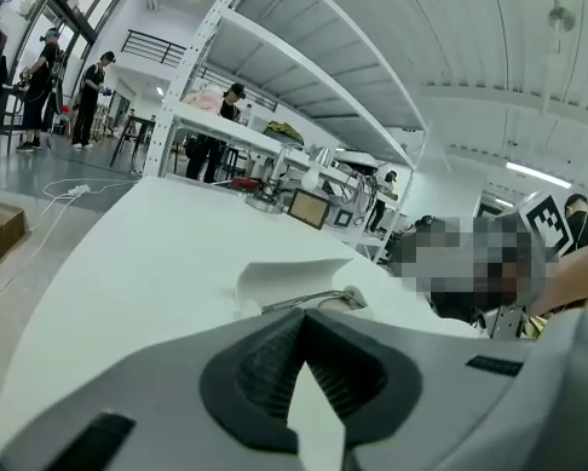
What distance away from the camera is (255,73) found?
2.739 feet

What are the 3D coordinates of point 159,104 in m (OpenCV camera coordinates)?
(-4.105, -3.779, 3.930)

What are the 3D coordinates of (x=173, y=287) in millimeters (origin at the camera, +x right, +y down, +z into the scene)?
(-129, 58, 177)

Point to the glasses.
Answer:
[313,299]

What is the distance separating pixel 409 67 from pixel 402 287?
2871 millimetres

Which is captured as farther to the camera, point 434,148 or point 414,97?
point 434,148

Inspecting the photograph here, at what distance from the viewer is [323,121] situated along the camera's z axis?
1296 millimetres

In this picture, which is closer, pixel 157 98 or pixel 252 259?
pixel 252 259

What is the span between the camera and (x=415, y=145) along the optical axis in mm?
3581

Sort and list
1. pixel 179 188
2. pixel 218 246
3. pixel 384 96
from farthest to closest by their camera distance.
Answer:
pixel 384 96
pixel 179 188
pixel 218 246

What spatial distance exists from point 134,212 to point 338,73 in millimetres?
1649

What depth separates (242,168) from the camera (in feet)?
16.853

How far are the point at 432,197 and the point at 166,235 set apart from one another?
5.720 meters

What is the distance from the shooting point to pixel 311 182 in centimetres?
49.3

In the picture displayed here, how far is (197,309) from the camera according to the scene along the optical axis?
0.546 feet

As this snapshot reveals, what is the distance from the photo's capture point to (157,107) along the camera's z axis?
3945 mm

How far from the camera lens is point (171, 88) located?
16.81 inches

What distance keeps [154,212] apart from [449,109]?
3843 millimetres
